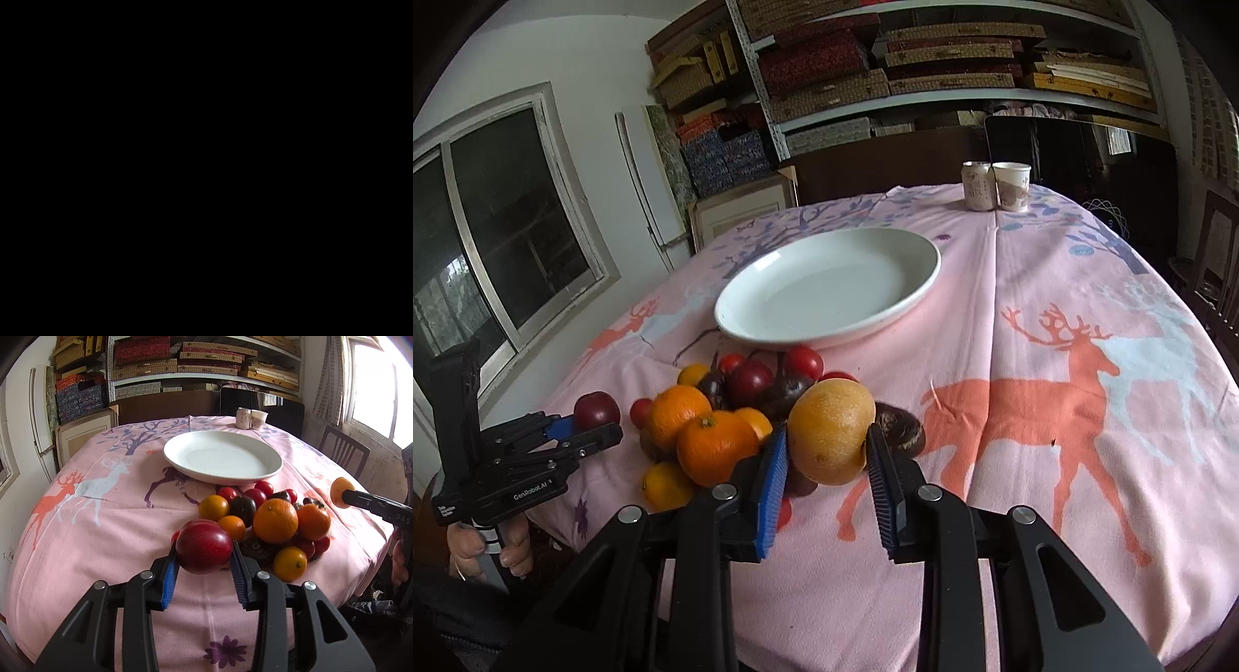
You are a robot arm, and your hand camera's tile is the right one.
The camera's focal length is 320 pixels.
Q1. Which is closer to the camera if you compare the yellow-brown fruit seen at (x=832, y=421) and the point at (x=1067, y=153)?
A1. Pretty sure it's the yellow-brown fruit seen at (x=832, y=421).

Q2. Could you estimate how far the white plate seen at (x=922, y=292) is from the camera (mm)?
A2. The camera is 261 mm from the white plate seen at (x=922, y=292).

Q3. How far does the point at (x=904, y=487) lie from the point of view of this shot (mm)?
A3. Around 78 mm.

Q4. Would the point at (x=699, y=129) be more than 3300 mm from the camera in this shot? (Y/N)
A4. N

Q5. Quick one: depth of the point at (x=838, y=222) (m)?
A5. Close to 0.618 m.

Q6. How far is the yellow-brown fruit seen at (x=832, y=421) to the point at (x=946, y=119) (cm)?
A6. Around 146.2 cm, point to point.

